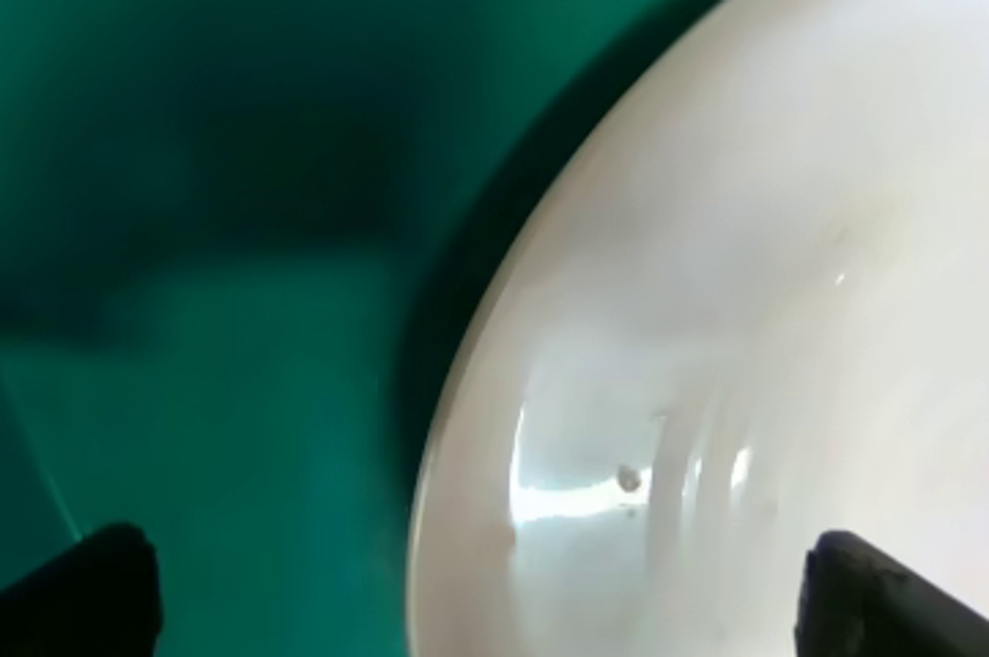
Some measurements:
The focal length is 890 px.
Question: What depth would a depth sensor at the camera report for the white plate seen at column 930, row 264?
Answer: approximately 12.5 cm

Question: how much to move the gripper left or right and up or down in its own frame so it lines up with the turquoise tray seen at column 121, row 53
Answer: 4.3 cm to the left and 4.7 cm up

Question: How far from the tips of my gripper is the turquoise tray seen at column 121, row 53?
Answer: approximately 7.3 cm

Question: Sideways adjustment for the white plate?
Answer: 6.4 cm to the right

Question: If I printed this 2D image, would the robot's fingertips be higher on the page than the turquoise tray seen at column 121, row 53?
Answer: no

